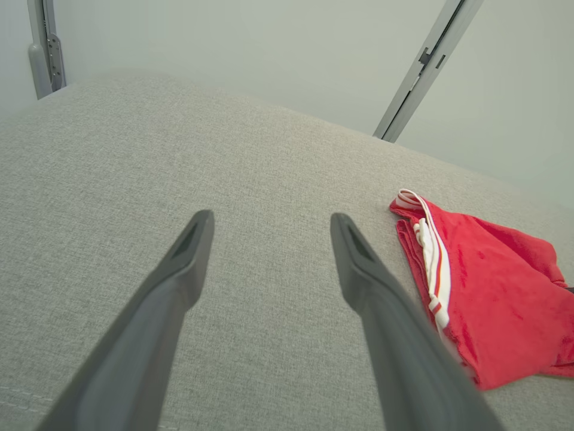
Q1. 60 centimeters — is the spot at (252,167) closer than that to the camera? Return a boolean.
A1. True

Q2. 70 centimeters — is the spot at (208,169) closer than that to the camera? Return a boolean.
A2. True

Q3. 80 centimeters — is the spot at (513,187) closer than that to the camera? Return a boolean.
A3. True

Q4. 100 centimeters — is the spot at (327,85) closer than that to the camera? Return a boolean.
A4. True

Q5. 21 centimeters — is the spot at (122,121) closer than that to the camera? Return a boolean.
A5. False

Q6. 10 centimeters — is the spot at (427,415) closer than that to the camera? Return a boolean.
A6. True

